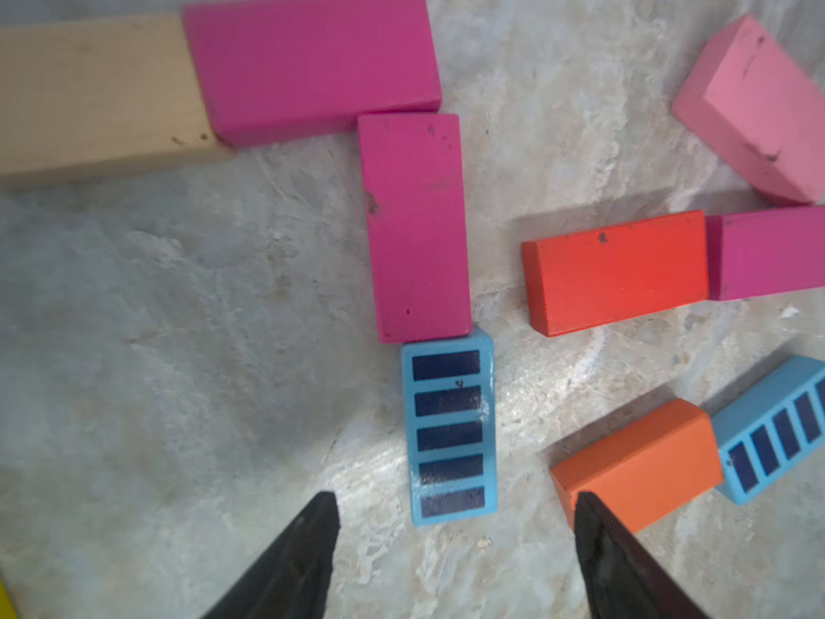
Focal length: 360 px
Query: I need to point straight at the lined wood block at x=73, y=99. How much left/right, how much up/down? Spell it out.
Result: Left nine centimetres / up nine centimetres.
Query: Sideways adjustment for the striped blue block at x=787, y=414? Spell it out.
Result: Right thirteen centimetres.
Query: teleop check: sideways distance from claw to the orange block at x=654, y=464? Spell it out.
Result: Right seven centimetres.
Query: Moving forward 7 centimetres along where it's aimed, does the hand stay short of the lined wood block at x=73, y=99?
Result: No.
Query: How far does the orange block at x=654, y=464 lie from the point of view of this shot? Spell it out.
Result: Thirteen centimetres.
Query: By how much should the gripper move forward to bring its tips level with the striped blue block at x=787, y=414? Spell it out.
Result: Five centimetres.
